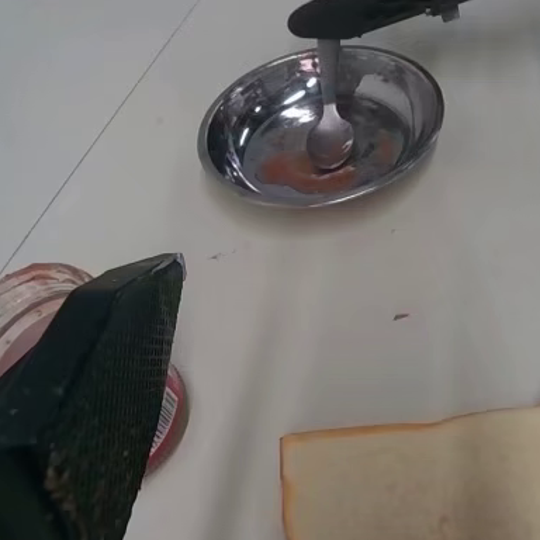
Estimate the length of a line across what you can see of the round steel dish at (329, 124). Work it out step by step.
True size ≈ 13.8 cm
Edge pixels: (200, 157), (442, 96)
Apparent size = √((442 - 200)² + (157 - 96)²) = 250 px
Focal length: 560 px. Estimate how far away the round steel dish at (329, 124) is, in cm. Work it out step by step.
Distance = focal length × true size / apparent size = 560 × 13.8 / 250 = 30.9 cm
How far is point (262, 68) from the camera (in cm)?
35.4
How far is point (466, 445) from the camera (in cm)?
20.5
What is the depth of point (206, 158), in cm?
31.4
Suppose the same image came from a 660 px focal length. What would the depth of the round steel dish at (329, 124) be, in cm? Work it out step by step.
Distance = focal length × true size / apparent size = 660 × 13.8 / 250 = 36.4 cm
